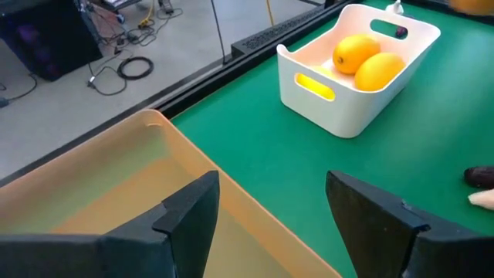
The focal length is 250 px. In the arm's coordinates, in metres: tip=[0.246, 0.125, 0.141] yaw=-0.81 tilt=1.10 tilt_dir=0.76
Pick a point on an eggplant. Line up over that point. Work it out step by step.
Eggplant: at (479, 174)
Going straight down, the gripper lands: below the image
Gap right in the image ≈ 0.228 m
Gap up in the image ≈ 0.089 m
Image right, in the arm's axes = (cos(yaw), sin(yaw)) = (cos(-0.81), sin(-0.81)) = (0.689, -0.724)
Image up, in the arm's axes = (-sin(yaw), cos(yaw)) = (0.724, 0.689)
Move = gap right × image right + gap up × image up = 0.228 × (0.689, -0.724) + 0.089 × (0.724, 0.689) = (0.222, -0.104) m
Target = tip + move = (0.246, 0.125) + (0.222, -0.104) = (0.468, 0.021) m
Distance to move = √(0.222² + (-0.104)²) = 0.245 m
Already lined up (within 0.02 m)? 0.245 ≥ 0.02, so no
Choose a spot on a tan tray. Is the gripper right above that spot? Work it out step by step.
Tan tray: at (105, 181)
Going straight down, the gripper lands: below the image
Gap right in the image ≈ -0.168 m
Gap up in the image ≈ 0.091 m
Image right, in the arm's axes = (cos(yaw), sin(yaw)) = (cos(-0.81), sin(-0.81)) = (0.689, -0.724)
Image up, in the arm's axes = (-sin(yaw), cos(yaw)) = (0.724, 0.689)
Move = gap right × image right + gap up × image up = -0.168 × (0.689, -0.724) + 0.091 × (0.724, 0.689) = (-0.050, 0.184) m
Target = tip + move = (0.246, 0.125) + (-0.050, 0.184) = (0.196, 0.309) m
Distance to move = √((-0.050)² + 0.184²) = 0.191 m
Lined up (within 0.02 m)? 0.191 ≥ 0.02, so no
